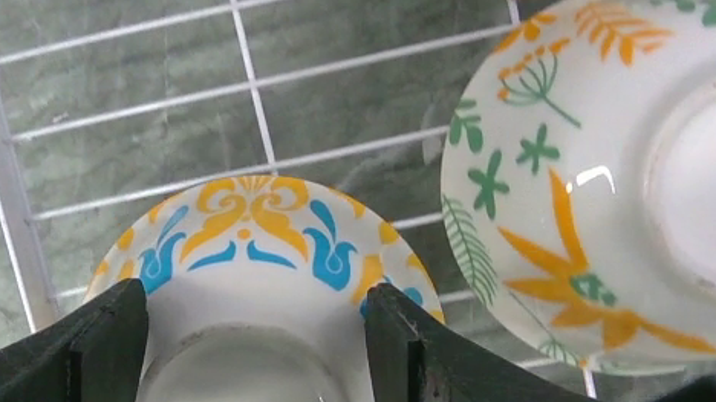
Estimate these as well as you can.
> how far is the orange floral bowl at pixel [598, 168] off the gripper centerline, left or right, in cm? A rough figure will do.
Maybe 8 centimeters right.
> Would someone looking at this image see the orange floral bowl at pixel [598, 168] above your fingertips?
Yes.
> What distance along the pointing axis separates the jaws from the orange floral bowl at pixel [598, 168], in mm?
Around 17 millimeters forward.
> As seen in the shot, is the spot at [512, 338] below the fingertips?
Yes.
